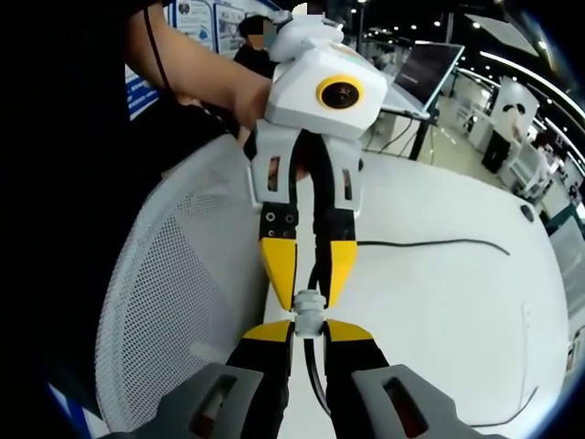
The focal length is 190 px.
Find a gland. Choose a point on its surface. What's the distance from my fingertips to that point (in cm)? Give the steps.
Where the fingertips would meet: at (306, 315), depth ≈ 12.5 cm
Gland: at (310, 308), depth ≈ 11.2 cm
Forward = object depth - fingertip depth = 11.2 - 12.5 = -1.3 cm
Right of the fingertips ≈ 0.2 cm
Down from the fingertips ≈ -1.2 cm
Total distance = sqrt(forward^2 + right^2 + down^2) = sqrt((-1.3)^2 + 0.2^2 + (-1.2)^2) = 1.8 cm
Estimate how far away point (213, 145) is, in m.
0.225
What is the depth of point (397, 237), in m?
0.317
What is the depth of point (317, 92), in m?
0.093
